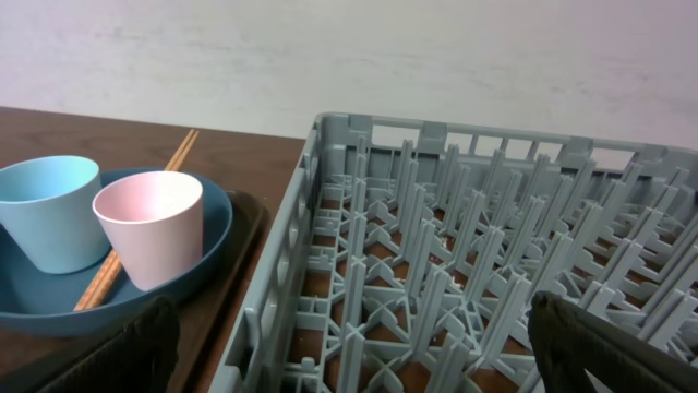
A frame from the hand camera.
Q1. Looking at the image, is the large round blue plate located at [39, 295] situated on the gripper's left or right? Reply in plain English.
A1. Pretty sure it's left.

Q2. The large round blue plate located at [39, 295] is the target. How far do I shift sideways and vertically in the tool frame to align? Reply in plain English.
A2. It's 25.0 centimetres to the left and 12.2 centimetres down.

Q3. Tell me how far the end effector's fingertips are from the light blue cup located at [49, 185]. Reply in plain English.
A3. Estimated at 34.2 centimetres.

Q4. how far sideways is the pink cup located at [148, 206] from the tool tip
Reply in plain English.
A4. Something like 17.2 centimetres to the left.

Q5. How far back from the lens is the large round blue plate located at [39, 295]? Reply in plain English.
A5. Close to 28.5 centimetres.

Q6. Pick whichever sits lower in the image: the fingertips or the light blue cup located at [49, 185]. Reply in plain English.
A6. The fingertips are lower in the image.

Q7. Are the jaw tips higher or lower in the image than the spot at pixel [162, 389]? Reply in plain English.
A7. In the image, the jaw tips appear higher than the spot at pixel [162, 389].

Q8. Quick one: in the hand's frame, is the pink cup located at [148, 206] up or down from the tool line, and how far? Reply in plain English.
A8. The up/down move of the end effector in its own frame that lines it up with the pink cup located at [148, 206] is 6.5 centimetres down.

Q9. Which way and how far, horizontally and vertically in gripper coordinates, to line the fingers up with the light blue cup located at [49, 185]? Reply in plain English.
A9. To line the gripper up with the light blue cup located at [49, 185] in its own frame, it should move 26.4 centimetres to the left and 5.0 centimetres down.

